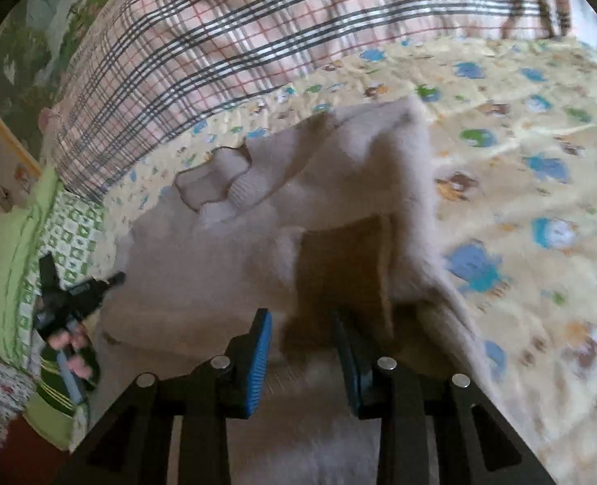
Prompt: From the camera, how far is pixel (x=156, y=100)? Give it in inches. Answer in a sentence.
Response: It's roughly 14.8 inches from the lens.

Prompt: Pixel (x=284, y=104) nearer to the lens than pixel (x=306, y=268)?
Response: no

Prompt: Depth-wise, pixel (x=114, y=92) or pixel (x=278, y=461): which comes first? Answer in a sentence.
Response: Pretty sure it's pixel (x=278, y=461).

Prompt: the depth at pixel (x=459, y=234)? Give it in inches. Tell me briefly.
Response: Somewhere near 5.1 inches.

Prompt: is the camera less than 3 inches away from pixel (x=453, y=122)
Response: no

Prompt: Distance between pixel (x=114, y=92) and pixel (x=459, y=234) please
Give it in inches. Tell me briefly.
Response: 23.7 inches or so.

